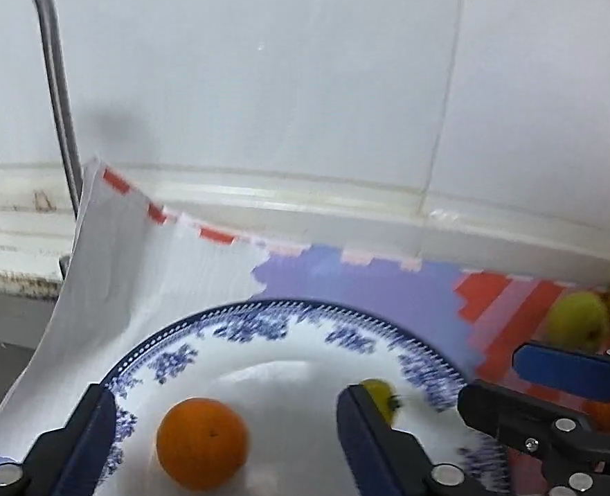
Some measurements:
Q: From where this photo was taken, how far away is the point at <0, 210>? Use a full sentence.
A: The range from the camera to the point at <0, 210> is 305 mm.
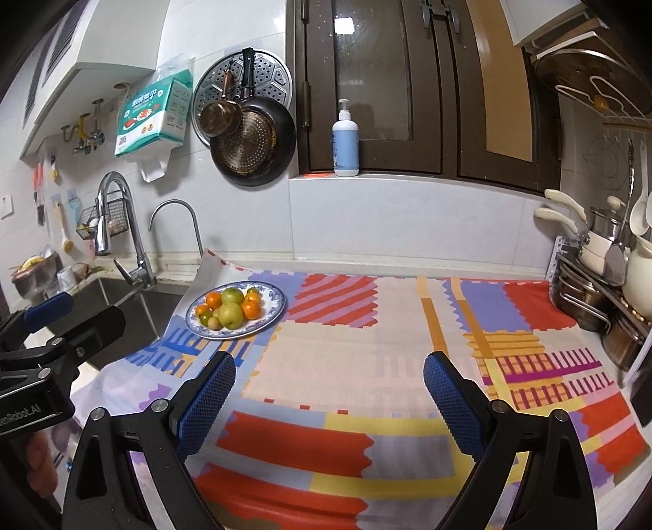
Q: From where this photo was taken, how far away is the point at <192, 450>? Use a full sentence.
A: The range from the camera to the point at <192, 450> is 62 mm.
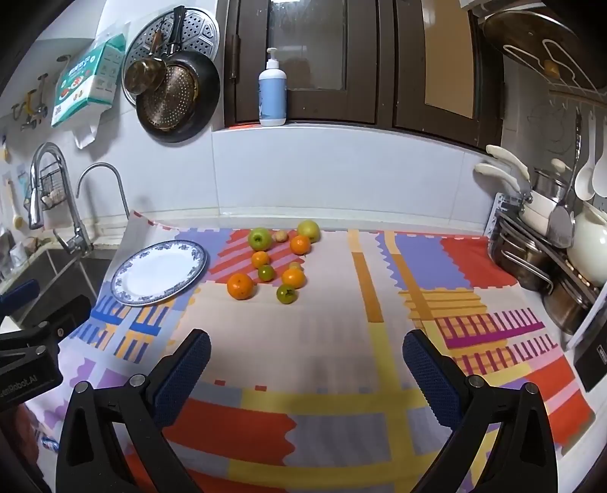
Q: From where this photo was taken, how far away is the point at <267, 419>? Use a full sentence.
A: The range from the camera to the point at <267, 419> is 200 mm.
